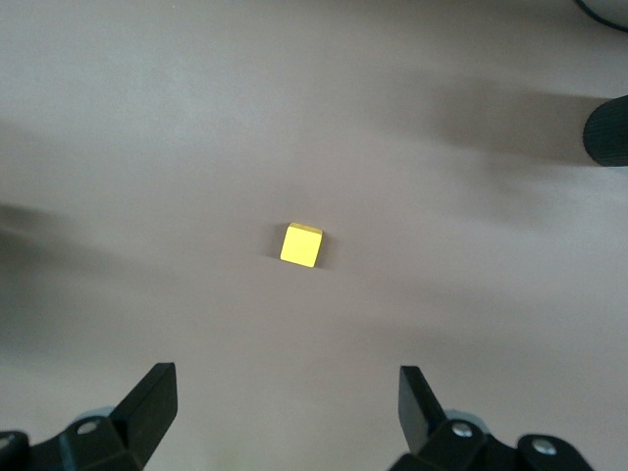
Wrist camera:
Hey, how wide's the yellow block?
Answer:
around 4.8 cm
